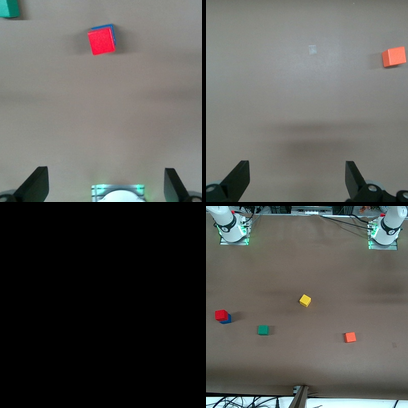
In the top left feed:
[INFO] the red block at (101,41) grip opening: 4.9 centimeters
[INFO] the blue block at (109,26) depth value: 45.9 centimeters
